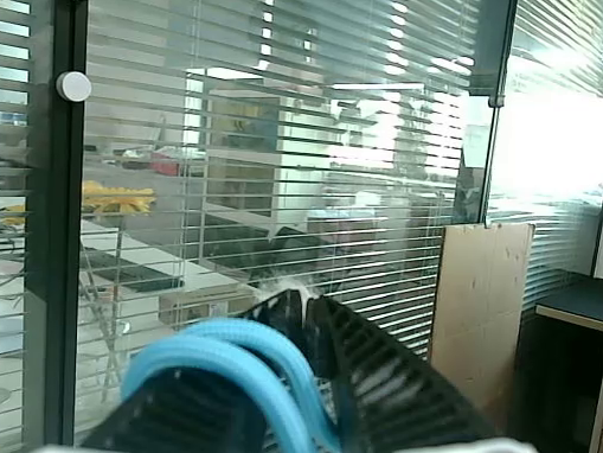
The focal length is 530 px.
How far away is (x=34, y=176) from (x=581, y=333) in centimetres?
155.7

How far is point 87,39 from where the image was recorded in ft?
1.905

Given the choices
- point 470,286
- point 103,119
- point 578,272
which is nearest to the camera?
point 103,119

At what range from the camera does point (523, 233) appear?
1290mm

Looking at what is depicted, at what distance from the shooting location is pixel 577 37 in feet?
4.315

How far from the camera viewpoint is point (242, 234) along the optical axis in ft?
2.565

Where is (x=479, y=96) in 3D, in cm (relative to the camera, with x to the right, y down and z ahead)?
(36.7, -26.9, 108.4)

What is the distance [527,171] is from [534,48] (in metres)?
0.284

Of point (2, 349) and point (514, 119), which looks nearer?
point (2, 349)

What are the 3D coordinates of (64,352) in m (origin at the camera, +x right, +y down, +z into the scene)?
(-0.273, 0.146, 0.638)

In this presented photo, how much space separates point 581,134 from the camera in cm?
143.7

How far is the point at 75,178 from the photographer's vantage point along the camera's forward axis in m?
0.601

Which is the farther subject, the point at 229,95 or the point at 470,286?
the point at 470,286

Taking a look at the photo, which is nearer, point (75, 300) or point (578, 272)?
point (75, 300)

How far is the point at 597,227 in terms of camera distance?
1.660 meters

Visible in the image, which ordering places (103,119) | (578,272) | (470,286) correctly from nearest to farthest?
(103,119)
(470,286)
(578,272)

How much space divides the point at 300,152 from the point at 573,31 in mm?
911

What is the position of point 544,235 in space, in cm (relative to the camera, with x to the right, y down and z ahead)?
(64.8, 2.4, 138.9)

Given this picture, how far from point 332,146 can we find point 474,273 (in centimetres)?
51.9

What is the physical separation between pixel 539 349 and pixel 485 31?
909 mm

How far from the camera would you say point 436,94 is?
99.6 cm

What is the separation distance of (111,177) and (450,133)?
671 mm

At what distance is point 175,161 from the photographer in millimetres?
687
